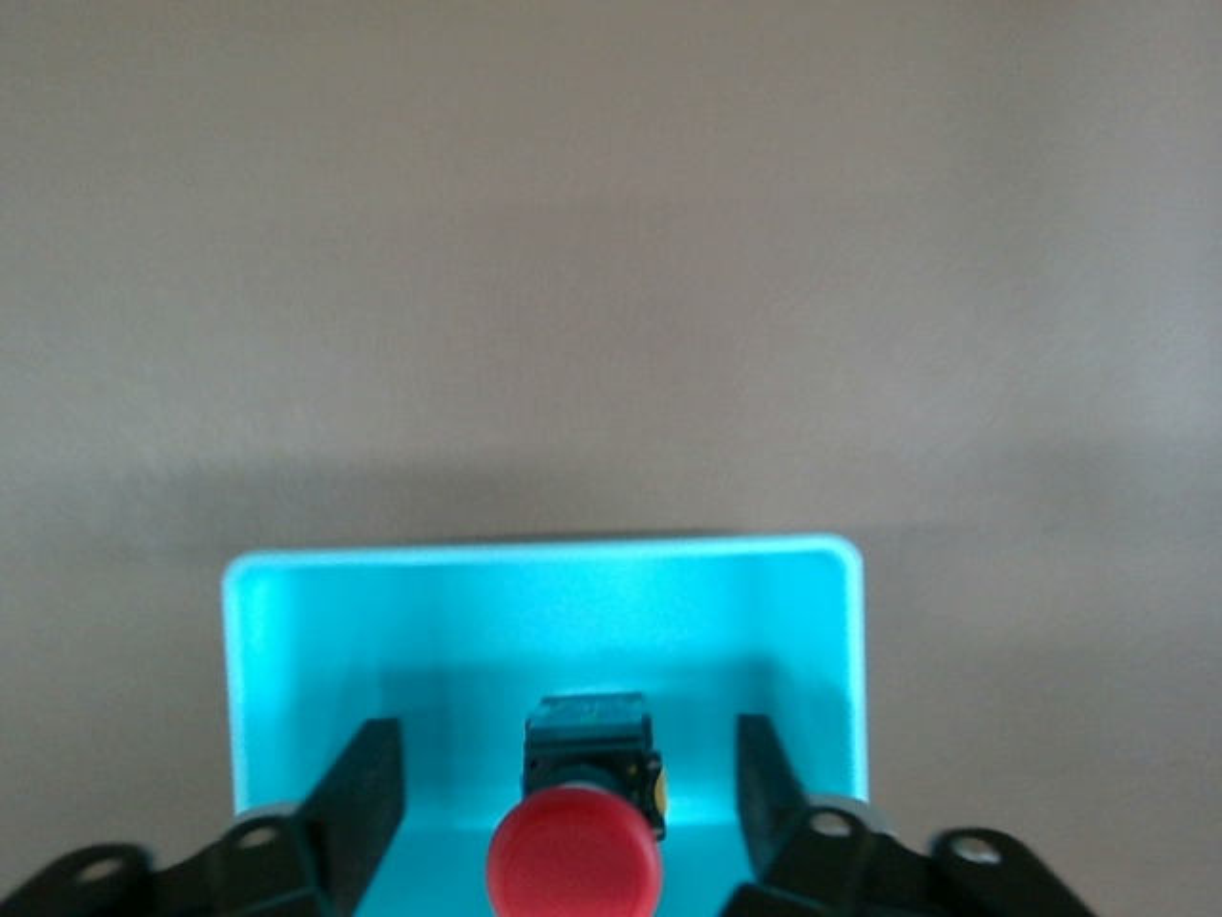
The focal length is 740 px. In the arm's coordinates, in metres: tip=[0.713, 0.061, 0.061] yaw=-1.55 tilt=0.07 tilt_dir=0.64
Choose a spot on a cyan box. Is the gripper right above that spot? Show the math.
Cyan box: pixel (545, 631)
Spot straight below the gripper: (593, 658)
Error right in the image ≈ -0.016 m
Error up in the image ≈ 0.008 m
Image right, in the arm's axes = (cos(yaw), sin(yaw)) = (cos(-1.55), sin(-1.55)) = (0.021, -1.000)
Image up, in the arm's axes = (-sin(yaw), cos(yaw)) = (1.000, 0.021)
Move = error right · image right + error up · image up = -0.016 · (0.021, -1.000) + 0.008 · (1.000, 0.021) = (0.008, 0.016) m
Target = tip + move = (0.713, 0.061) + (0.008, 0.016) = (0.721, 0.077) m
Distance to move = √(0.008² + 0.016²) = 0.018 m
Lined up (within 0.02 m)? 0.018 < 0.02, so yes
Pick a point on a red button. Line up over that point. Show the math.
Red button: pixel (575, 856)
Spot straight below the gripper: (593, 658)
Error right in the image ≈ 0.002 m
Error up in the image ≈ -0.018 m
Image right, in the arm's axes = (cos(yaw), sin(yaw)) = (cos(-1.55), sin(-1.55)) = (0.021, -1.000)
Image up, in the arm's axes = (-sin(yaw), cos(yaw)) = (1.000, 0.021)
Move = error right · image right + error up · image up = 0.002 · (0.021, -1.000) + (-0.018) · (1.000, 0.021) = (-0.018, -0.002) m
Target = tip + move = (0.713, 0.061) + (-0.018, -0.002) = (0.695, 0.059) m
Distance to move = √((-0.018)² + (-0.002)²) = 0.018 m
Already lined up (within 0.02 m)? 0.018 < 0.02, so yes
